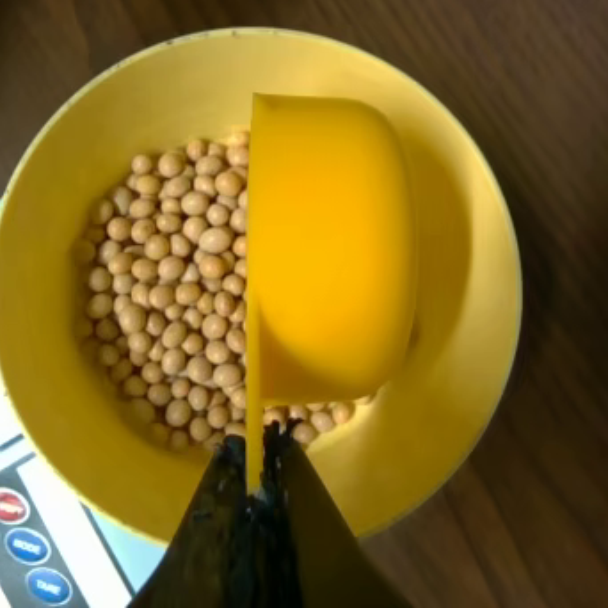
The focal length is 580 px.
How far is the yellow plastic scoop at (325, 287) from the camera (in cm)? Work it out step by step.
Real size ≈ 2.8 cm
Endpoints: (247, 287), (415, 287)
Size in the image = 415 − 247 = 168 px
Depth = focal length × real size ÷ size in the image = 580 × 2.8 ÷ 168 = 9.7 cm
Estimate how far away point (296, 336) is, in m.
0.091
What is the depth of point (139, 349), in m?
0.152
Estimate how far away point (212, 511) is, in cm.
7.4
